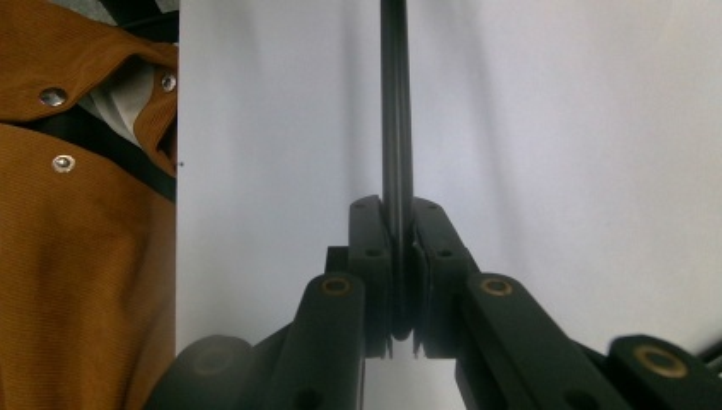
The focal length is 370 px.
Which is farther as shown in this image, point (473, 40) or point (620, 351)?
point (473, 40)

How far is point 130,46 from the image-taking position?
237 millimetres

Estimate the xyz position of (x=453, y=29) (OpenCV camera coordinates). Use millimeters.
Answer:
(43, -81, 171)

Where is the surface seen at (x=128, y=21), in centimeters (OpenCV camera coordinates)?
(-25.4, -20.1, 40.1)

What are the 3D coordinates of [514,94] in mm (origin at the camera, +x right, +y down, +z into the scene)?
(67, -48, 162)

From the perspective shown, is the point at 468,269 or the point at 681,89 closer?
the point at 468,269

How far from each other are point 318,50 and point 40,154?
16.1 centimetres

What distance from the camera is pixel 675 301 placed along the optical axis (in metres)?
0.14

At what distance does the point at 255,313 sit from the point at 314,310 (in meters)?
0.10

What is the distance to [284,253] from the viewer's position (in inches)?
6.23

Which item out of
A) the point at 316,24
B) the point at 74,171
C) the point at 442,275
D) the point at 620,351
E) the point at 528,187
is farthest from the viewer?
the point at 74,171

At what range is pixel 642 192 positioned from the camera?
148mm

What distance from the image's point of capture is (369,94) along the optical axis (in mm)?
169

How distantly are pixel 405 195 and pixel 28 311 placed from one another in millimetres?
207

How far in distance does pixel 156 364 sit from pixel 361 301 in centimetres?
19.3

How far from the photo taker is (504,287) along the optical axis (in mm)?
70

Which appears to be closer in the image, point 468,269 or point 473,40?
point 468,269

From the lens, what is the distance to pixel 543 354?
0.172 ft

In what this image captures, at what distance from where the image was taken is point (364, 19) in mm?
176

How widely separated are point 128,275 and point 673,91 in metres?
0.28

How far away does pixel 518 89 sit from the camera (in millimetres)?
162

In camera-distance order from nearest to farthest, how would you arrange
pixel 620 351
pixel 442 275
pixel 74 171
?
pixel 620 351, pixel 442 275, pixel 74 171

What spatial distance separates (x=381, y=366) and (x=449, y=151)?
0.09m
